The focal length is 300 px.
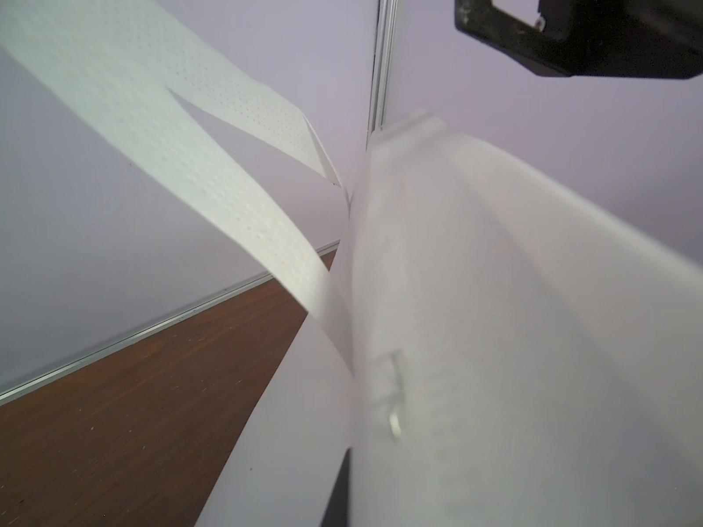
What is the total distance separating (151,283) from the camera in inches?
17.29

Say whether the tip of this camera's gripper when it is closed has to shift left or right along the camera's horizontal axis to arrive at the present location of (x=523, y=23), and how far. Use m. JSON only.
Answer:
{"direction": "right", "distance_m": 0.071}

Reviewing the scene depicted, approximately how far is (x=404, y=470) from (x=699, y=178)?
2.085 ft

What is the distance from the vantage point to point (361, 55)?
617 millimetres

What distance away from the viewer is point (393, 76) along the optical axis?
25.87 inches

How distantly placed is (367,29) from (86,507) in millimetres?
758

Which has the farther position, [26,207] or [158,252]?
[158,252]

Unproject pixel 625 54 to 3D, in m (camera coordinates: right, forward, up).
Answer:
(0.124, 0.129, 0.088)

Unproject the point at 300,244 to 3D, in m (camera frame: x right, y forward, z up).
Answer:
(-0.015, 0.091, 0.005)

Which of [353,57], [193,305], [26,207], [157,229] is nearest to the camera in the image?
[26,207]

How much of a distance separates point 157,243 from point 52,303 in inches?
4.77

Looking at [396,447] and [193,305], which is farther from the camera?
[193,305]

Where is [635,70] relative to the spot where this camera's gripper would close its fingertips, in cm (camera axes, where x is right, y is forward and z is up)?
(11.9, 3.4, 13.5)

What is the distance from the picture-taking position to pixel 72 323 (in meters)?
0.379

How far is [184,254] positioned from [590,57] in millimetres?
495

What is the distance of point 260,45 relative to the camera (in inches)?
17.95

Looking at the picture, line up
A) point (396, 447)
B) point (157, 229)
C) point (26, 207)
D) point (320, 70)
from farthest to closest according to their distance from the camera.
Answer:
point (320, 70) → point (157, 229) → point (26, 207) → point (396, 447)

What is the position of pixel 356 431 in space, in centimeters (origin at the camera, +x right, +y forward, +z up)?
(0.2, 7.5, -4.1)

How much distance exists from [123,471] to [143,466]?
15mm

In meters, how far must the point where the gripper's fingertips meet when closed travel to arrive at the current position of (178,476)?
0.270

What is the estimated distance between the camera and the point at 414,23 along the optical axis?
0.598 meters

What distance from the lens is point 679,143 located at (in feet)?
1.358

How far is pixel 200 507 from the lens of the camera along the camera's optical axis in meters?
0.248

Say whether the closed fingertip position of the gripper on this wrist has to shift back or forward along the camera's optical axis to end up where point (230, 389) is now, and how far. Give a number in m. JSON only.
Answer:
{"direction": "forward", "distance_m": 0.257}

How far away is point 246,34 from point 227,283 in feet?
1.158

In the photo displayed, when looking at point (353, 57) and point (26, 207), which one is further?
point (353, 57)

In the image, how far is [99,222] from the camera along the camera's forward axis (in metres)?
0.375
